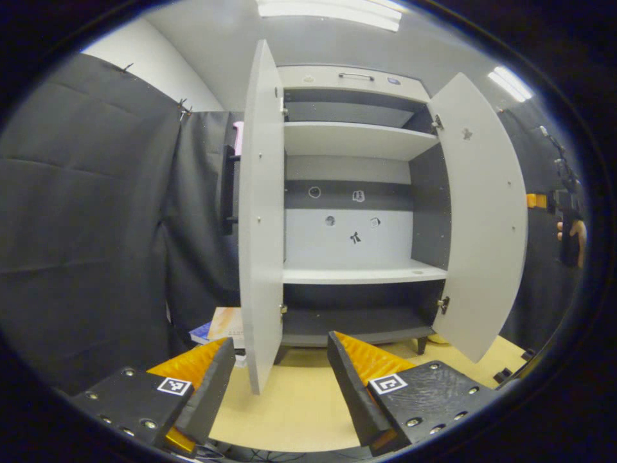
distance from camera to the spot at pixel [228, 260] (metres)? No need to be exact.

About 0.96 metres.

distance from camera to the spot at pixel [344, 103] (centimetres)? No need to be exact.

About 59 centimetres.

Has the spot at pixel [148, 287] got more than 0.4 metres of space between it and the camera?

Yes.

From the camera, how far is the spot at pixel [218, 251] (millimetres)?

About 956 millimetres.

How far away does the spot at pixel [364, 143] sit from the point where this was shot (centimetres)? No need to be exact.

About 63 centimetres.

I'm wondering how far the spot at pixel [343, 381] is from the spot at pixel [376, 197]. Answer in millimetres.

About 783 millimetres.

